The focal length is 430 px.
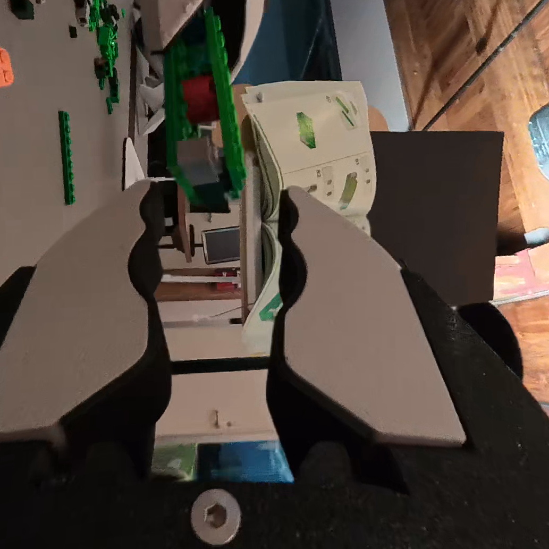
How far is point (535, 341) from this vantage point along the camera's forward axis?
3.830m

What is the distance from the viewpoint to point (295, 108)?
0.534 meters

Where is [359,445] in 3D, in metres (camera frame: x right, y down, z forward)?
(0.012, 0.024, 0.069)

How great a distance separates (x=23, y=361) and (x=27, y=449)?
1.6 centimetres

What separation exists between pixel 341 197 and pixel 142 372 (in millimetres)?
538

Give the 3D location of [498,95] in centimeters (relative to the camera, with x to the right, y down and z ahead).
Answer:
(167.7, -138.2, 334.3)

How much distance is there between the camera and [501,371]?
0.079 meters

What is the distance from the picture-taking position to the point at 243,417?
3.916 m

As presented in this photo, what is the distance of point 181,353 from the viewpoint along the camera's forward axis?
3890 millimetres

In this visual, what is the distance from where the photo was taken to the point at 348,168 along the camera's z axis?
22.74 inches

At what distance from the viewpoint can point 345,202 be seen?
59.1cm

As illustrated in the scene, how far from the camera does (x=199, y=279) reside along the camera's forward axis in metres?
2.595

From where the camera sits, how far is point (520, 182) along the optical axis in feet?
10.555

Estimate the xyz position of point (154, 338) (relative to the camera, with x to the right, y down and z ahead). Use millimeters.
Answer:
(-22, 11, 76)
